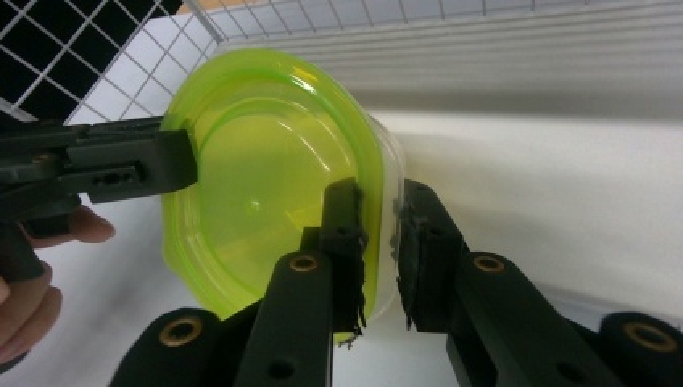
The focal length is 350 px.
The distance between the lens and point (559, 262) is 134 millimeters.
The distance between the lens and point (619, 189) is 137 millimeters.
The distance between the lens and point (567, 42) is 178 millimeters.
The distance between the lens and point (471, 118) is 179 millimeters.
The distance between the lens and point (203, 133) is 146 millimeters.
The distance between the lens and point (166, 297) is 221 millimeters.
